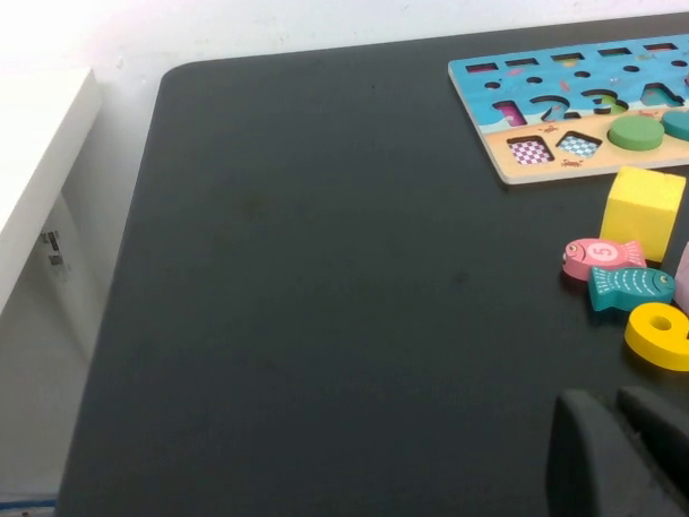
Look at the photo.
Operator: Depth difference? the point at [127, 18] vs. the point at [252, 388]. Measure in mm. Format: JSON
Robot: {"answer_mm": 296}
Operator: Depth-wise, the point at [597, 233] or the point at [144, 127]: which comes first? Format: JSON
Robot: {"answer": "point at [597, 233]"}
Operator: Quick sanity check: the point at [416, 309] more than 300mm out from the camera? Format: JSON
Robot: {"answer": true}
